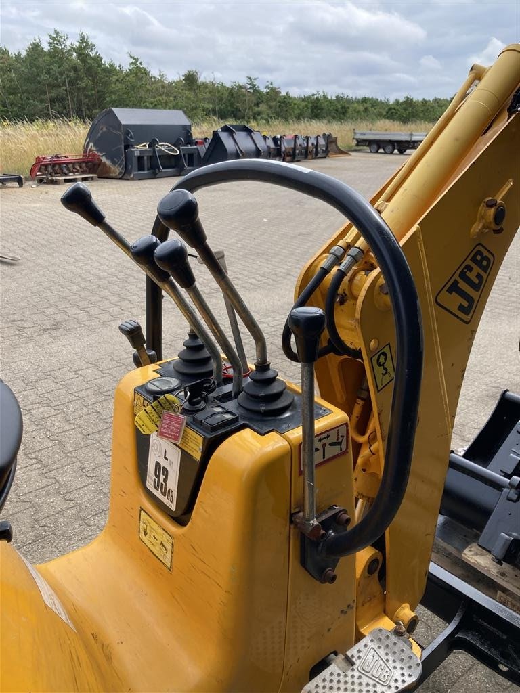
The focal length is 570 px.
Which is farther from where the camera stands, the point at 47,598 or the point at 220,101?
the point at 220,101

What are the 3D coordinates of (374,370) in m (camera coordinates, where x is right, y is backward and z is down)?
(0.26, -1.28, 0.05)

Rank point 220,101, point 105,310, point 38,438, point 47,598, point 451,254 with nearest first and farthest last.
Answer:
point 47,598
point 451,254
point 38,438
point 105,310
point 220,101

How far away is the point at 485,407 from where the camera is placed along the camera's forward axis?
369 centimetres

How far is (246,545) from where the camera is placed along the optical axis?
1094 millimetres

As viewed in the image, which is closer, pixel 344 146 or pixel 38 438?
pixel 38 438

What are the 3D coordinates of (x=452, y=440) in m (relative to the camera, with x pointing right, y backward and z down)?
(1.11, -3.31, 0.55)

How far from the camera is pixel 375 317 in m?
1.24

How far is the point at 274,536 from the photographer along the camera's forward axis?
1135 millimetres

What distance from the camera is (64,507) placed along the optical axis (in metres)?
2.71

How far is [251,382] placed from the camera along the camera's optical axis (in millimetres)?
1214

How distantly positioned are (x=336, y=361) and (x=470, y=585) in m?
0.95

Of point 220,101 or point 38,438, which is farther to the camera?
point 220,101

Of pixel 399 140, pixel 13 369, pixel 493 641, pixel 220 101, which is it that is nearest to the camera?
pixel 493 641

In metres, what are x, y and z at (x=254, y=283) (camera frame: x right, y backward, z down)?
(-0.06, -6.00, -0.66)

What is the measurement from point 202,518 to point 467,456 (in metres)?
1.50

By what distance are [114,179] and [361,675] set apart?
1298cm

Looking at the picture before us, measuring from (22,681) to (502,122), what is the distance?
152 cm

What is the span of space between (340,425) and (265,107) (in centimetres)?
3268

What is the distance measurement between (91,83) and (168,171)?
17.9 m

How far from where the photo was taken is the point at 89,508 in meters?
2.70

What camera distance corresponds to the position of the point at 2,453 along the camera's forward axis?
931mm

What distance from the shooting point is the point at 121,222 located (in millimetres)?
8734
